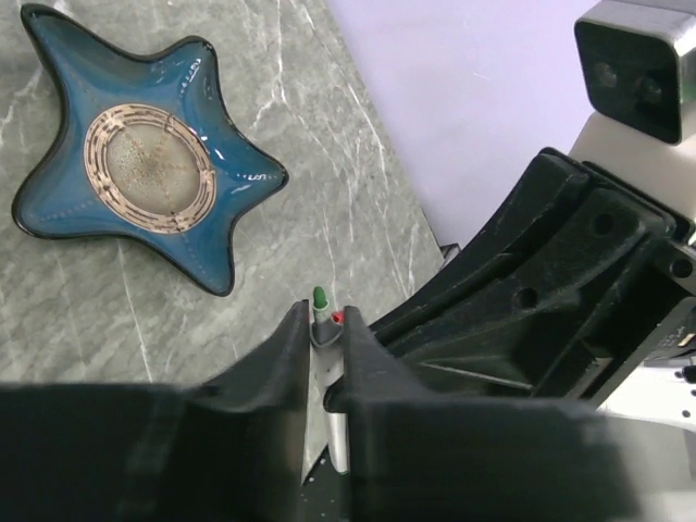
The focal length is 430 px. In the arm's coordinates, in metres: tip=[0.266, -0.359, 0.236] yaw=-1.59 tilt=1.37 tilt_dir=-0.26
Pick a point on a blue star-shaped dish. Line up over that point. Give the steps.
Blue star-shaped dish: at (148, 163)
Going straight down, the gripper lands at: (92, 366)
Offset right in the image ~ 0.002 m
Offset up in the image ~ 0.156 m
Image right, in the arm's axes = (cos(yaw), sin(yaw)) = (cos(-1.59), sin(-1.59)) = (-0.019, -1.000)
Image up, in the arm's axes = (-sin(yaw), cos(yaw)) = (1.000, -0.019)
Move = offset right * image right + offset up * image up = 0.002 * (-0.019, -1.000) + 0.156 * (1.000, -0.019) = (0.156, -0.005) m
Target = tip + move = (0.266, -0.359) + (0.156, -0.005) = (0.422, -0.364) m
Length of the move = sqrt(0.156**2 + (-0.005)**2) = 0.156 m
Lined up already (within 0.02 m)? 0.156 >= 0.02, so no
